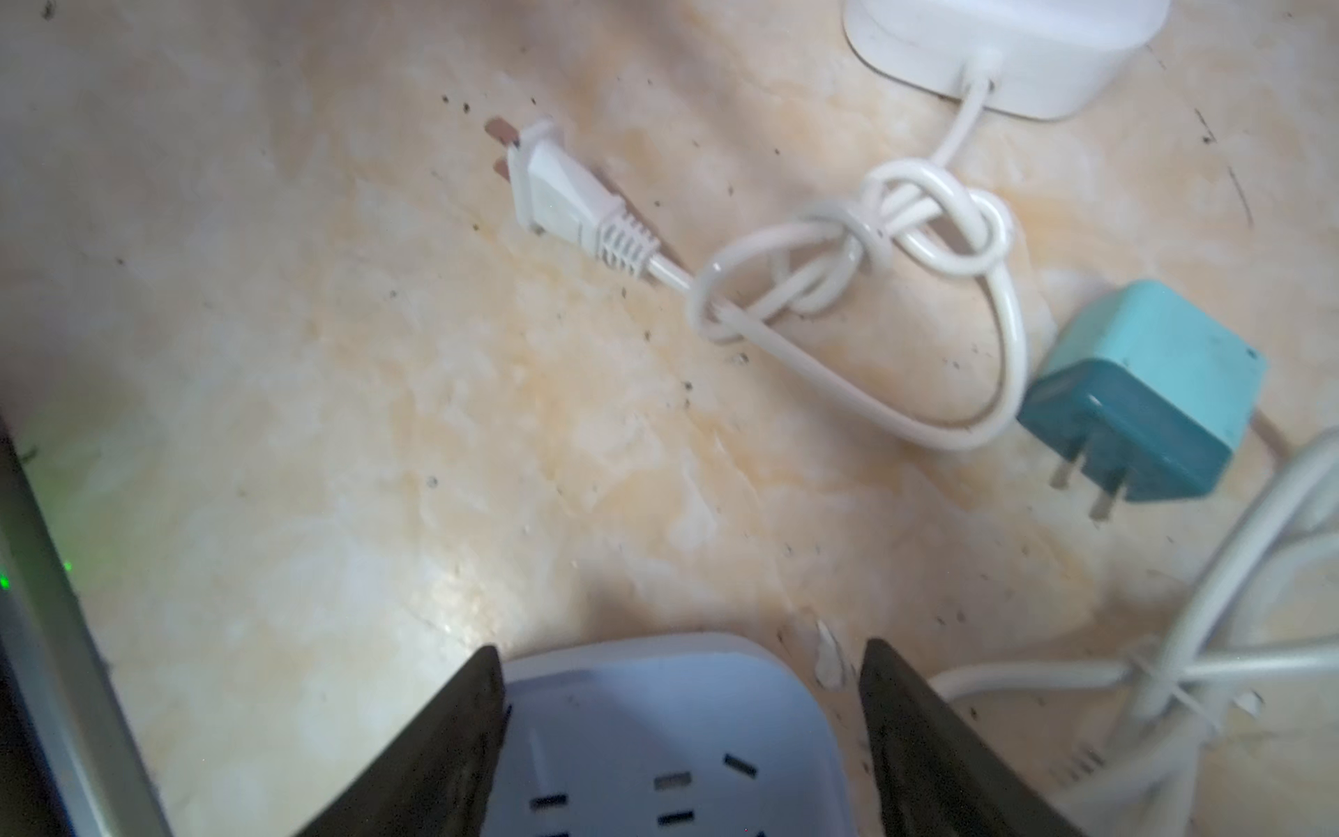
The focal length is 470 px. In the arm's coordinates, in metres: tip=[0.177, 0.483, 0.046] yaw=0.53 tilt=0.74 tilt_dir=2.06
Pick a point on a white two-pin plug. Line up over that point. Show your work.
White two-pin plug: at (558, 189)
Where the gripper would land: (667, 642)
Gap right in the image ~ -0.031 m
Gap up in the image ~ 0.112 m
Image right, in the arm's axes = (cos(yaw), sin(yaw)) = (cos(0.53), sin(0.53)) = (0.863, 0.506)
Image up, in the arm's axes = (-sin(yaw), cos(yaw)) = (-0.506, 0.863)
Move = gap right * image right + gap up * image up = -0.031 * (0.863, 0.506) + 0.112 * (-0.506, 0.863) = (-0.083, 0.081) m
New position = tip + move = (0.177, 0.483) + (-0.083, 0.081) = (0.094, 0.564) m
Distance to move = sqrt((-0.083)**2 + 0.081**2) = 0.116 m
Lined up already (within 0.02 m)? 0.116 >= 0.02, so no
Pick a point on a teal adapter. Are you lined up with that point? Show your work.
Teal adapter: at (1144, 391)
Where the gripper would land: (667, 642)
Gap right in the image ~ 0.124 m
Gap up in the image ~ 0.059 m
Image right, in the arm's axes = (cos(yaw), sin(yaw)) = (cos(0.53), sin(0.53)) = (0.863, 0.506)
Image up, in the arm's axes = (-sin(yaw), cos(yaw)) = (-0.506, 0.863)
Move = gap right * image right + gap up * image up = 0.124 * (0.863, 0.506) + 0.059 * (-0.506, 0.863) = (0.077, 0.114) m
New position = tip + move = (0.177, 0.483) + (0.077, 0.114) = (0.254, 0.597) m
Distance to move = sqrt(0.077**2 + 0.114**2) = 0.138 m
Lined up (within 0.02 m)? 0.138 >= 0.02, so no
